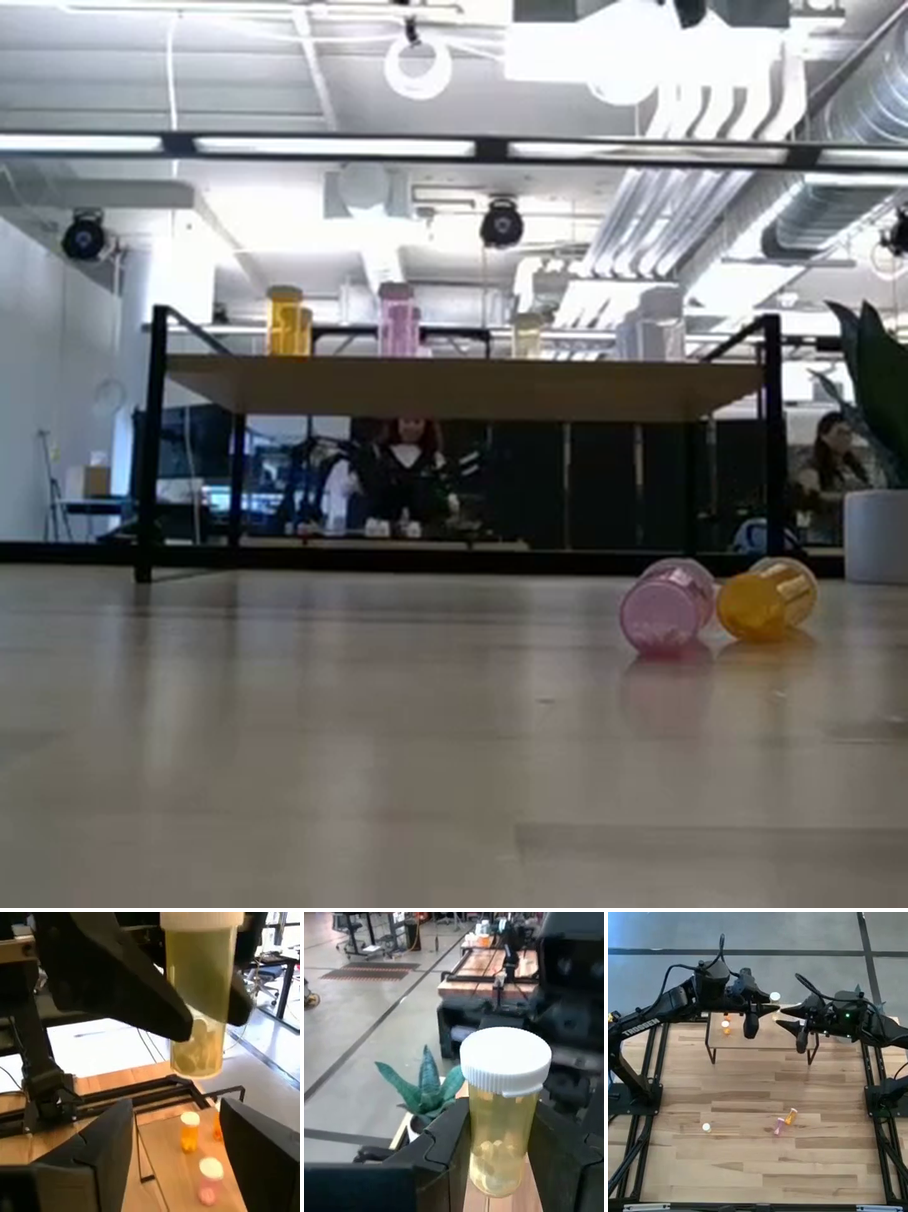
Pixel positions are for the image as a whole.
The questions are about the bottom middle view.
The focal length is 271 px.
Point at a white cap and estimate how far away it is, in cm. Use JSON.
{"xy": [506, 1061], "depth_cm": 8.1}
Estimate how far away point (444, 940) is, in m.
5.978
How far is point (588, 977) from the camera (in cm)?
16.4
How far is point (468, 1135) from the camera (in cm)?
8.8
